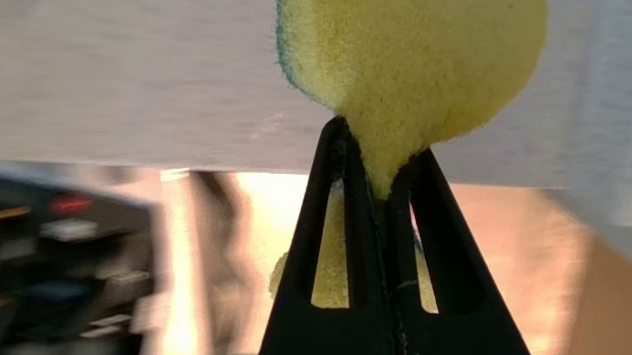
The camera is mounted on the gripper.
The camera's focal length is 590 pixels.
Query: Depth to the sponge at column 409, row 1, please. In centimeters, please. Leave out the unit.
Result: 11.1
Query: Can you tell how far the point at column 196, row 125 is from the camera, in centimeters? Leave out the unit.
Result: 23.6
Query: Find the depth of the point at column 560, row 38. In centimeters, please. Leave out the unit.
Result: 24.1
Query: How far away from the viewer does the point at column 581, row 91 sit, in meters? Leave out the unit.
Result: 0.249
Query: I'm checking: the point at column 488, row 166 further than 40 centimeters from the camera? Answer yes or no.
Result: no
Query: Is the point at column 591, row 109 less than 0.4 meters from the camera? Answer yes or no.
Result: yes
